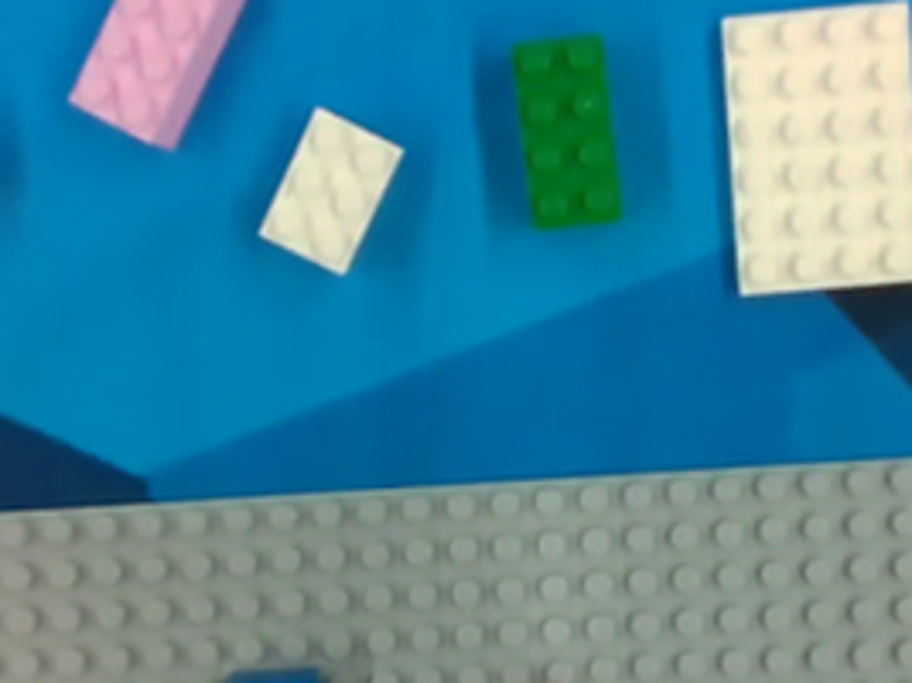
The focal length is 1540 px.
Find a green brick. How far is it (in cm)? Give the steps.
Pixel: (572, 155)
Edge pixels: (556, 43), (578, 222)
Apparent span = √((578 − 556)² + (222 − 43)²) = 180 px
True span ≈ 3.1 cm
Depth = focal length × true span ÷ apparent span = 1540 × 3.1 ÷ 180 = 26.5 cm
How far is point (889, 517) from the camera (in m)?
0.279
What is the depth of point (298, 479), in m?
0.279
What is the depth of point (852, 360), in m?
0.277
